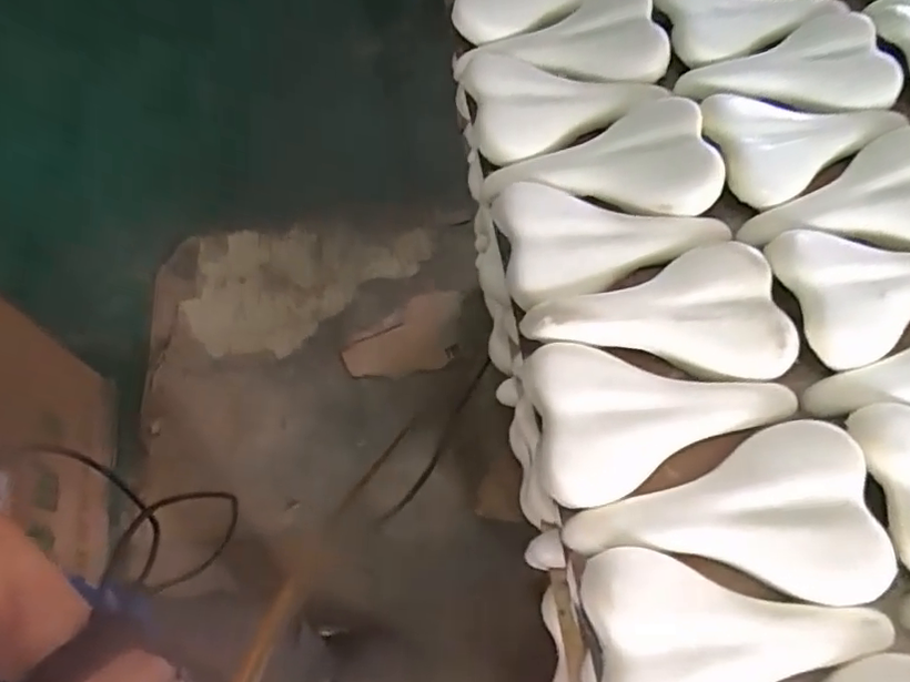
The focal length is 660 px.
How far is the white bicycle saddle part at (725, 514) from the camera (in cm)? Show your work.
Edges: (575, 514), (892, 582)
Physical size ≈ 28.8 cm
Size in the image = √((892 - 575)² + (582 - 514)²) = 324 px
Depth = focal length · physical size / size in the image = 660 · 28.8 / 324 = 58.7 cm
